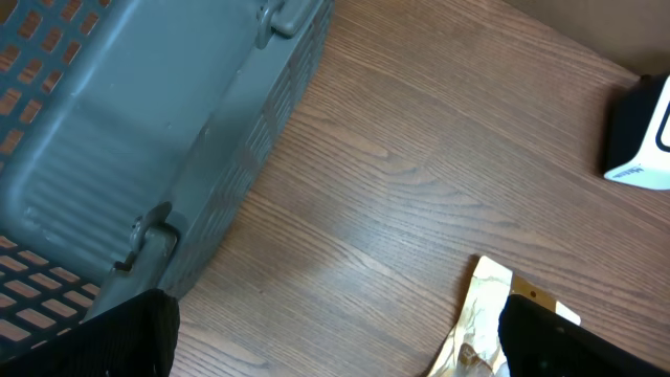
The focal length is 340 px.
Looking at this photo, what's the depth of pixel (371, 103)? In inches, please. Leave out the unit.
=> 16.7
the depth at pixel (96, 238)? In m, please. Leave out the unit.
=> 0.368
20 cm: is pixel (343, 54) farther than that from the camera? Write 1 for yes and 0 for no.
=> 1
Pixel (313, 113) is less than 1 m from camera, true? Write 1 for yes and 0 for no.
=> 1
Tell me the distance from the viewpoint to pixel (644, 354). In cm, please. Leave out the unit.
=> 41.5
